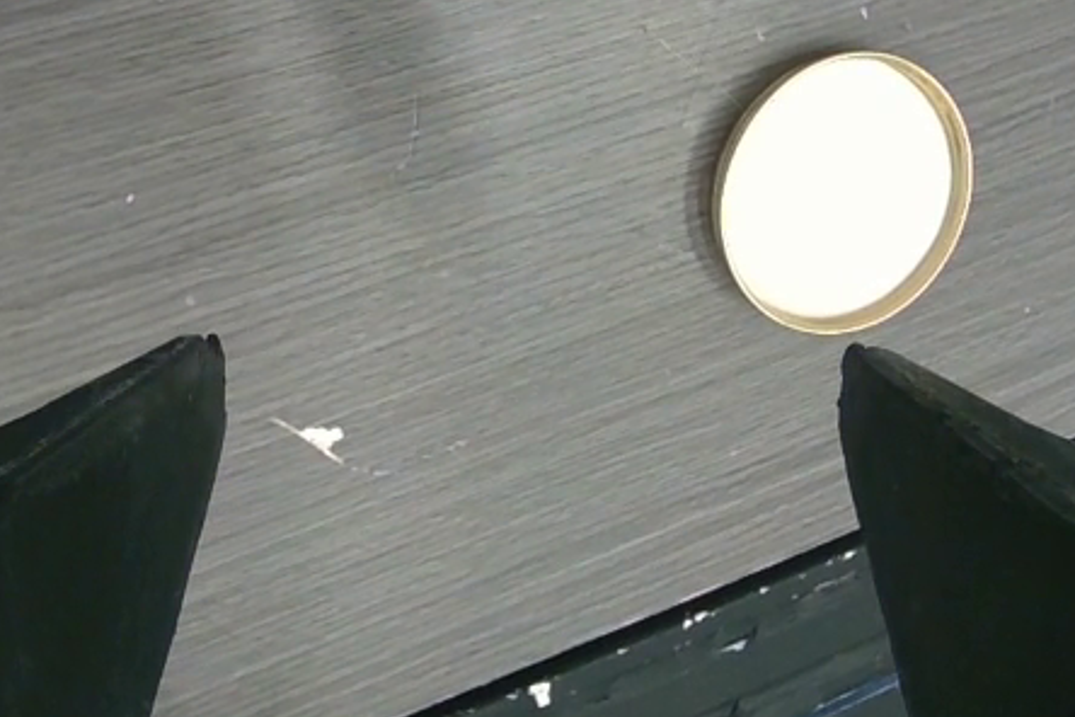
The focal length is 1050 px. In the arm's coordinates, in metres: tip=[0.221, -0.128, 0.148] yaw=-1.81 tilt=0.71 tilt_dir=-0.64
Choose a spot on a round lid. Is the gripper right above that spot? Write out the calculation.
Round lid: pixel (843, 192)
Where the gripper would land: (373, 195)
Gap right in the picture ≈ 0.142 m
Gap up in the picture ≈ -0.007 m
Picture right, in the arm's axes = (cos(yaw), sin(yaw)) = (cos(-1.81), sin(-1.81)) = (-0.237, -0.972)
Picture up, in the arm's axes = (-sin(yaw), cos(yaw)) = (0.972, -0.237)
Move = gap right × picture right + gap up × picture up = 0.142 × (-0.237, -0.972) + (-0.007) × (0.972, -0.237) = (-0.040, -0.136) m
Target = tip + move = (0.221, -0.128) + (-0.040, -0.136) = (0.181, -0.264) m
Length of the move = √((-0.040)² + (-0.136)²) = 0.142 m
Lined up (within 0.02 m)? 0.142 ≥ 0.02, so no
